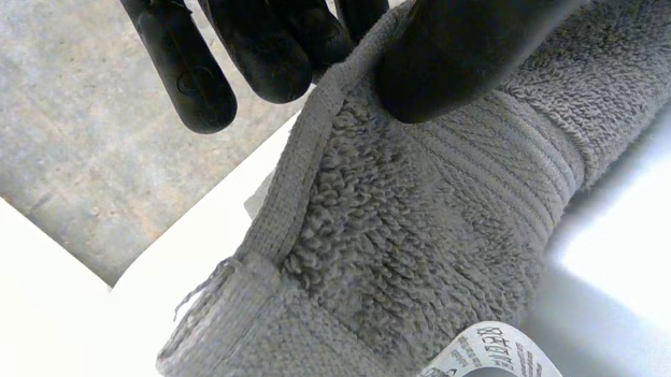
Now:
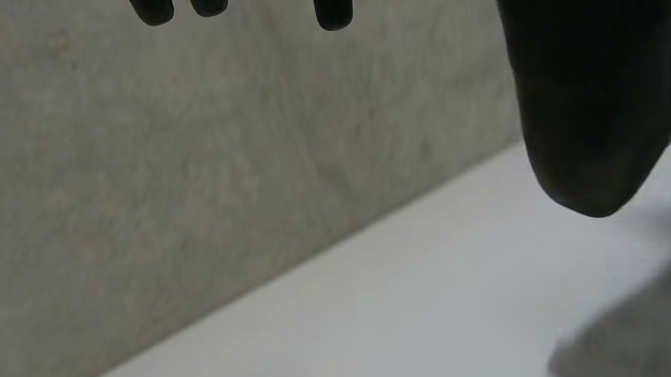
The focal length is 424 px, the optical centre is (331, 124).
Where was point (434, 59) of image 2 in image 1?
out of view
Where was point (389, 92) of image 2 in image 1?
out of view
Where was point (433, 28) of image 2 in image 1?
out of view
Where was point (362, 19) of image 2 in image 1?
out of view
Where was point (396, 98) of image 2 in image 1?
out of view
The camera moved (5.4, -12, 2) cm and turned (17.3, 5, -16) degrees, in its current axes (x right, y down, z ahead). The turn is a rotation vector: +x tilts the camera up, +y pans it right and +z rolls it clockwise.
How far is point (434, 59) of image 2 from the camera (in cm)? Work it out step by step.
Match in image 1: out of view, so can't triangulate
Estimated depth ~ 75.6 cm
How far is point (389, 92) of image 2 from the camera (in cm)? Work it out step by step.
Match in image 1: out of view, so can't triangulate
Estimated depth ~ 71.4 cm
